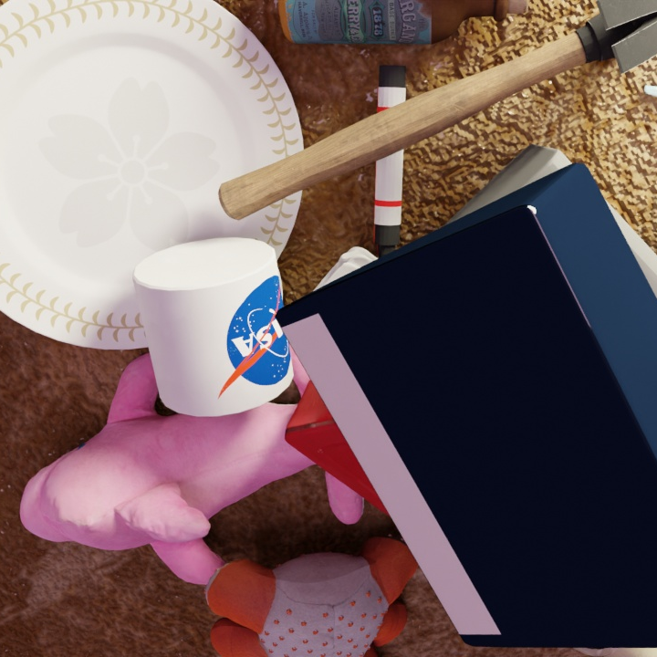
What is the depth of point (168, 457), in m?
0.54
